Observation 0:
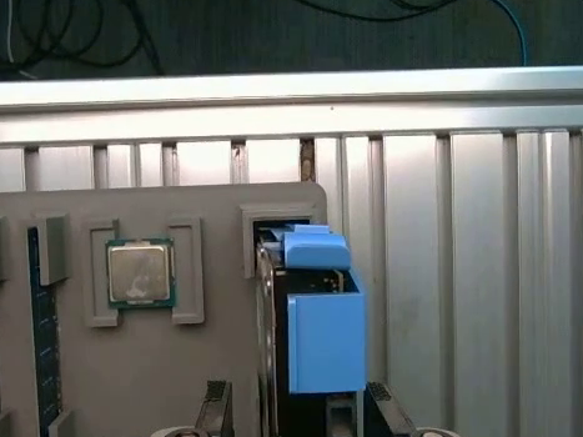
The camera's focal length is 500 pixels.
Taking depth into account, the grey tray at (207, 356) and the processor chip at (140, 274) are 61 millimetres apart.
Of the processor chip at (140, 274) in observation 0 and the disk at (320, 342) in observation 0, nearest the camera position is the disk.
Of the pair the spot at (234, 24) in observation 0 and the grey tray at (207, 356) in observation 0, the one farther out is the spot at (234, 24) in observation 0.
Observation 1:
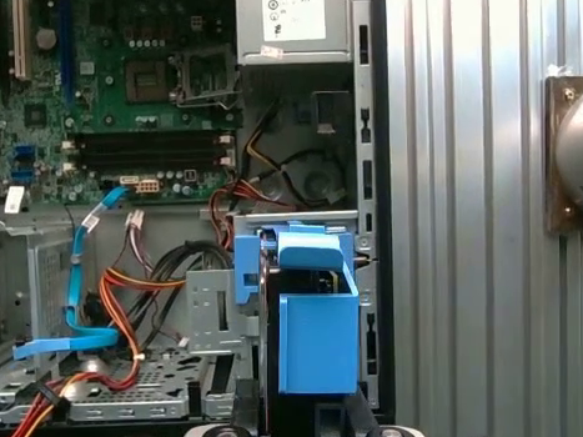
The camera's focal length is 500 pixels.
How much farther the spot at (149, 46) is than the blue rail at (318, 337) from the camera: 346 millimetres.
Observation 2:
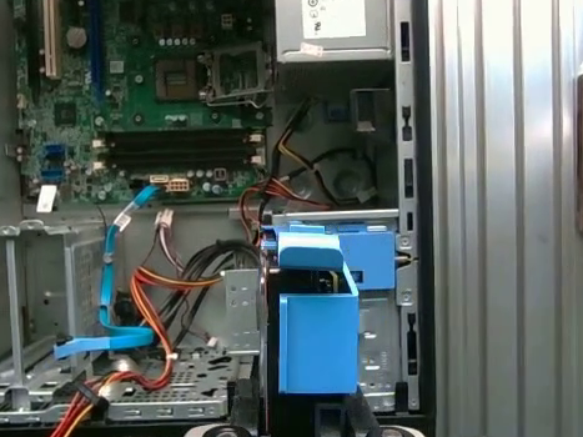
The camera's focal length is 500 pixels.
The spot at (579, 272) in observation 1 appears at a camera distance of 529 millimetres.
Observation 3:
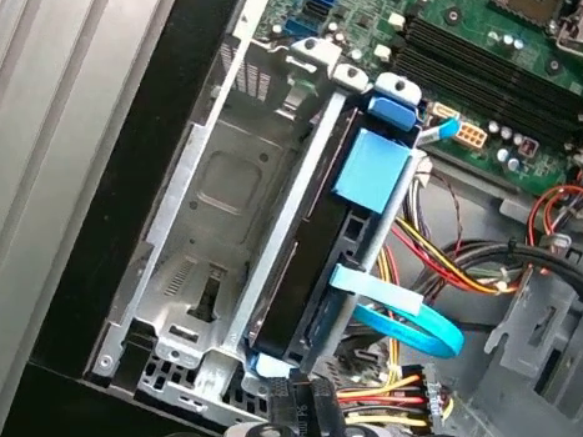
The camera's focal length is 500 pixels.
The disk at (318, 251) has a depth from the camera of 192 millimetres.
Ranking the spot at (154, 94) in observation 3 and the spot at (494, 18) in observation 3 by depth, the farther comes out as the spot at (494, 18) in observation 3.
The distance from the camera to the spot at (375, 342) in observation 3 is 288 millimetres.
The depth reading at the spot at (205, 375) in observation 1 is 419 millimetres.
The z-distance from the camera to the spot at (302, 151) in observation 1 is 493 millimetres.
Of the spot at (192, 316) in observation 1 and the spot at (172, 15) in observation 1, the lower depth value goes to the spot at (192, 316) in observation 1.
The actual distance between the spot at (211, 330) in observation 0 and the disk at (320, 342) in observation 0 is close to 161 millimetres.
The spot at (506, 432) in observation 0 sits 302 millimetres from the camera.
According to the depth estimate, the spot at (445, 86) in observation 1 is 511 millimetres from the camera.
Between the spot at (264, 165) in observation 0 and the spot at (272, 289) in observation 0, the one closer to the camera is the spot at (272, 289) in observation 0.
